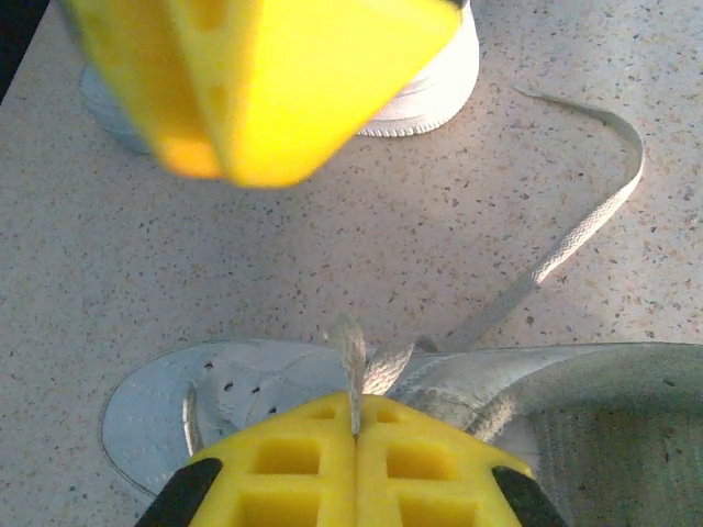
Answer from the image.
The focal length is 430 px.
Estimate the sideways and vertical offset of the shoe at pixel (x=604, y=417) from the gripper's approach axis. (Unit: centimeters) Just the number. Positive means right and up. [8.9, -4.6]
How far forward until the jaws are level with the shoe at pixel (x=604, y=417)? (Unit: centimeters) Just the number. 4.4
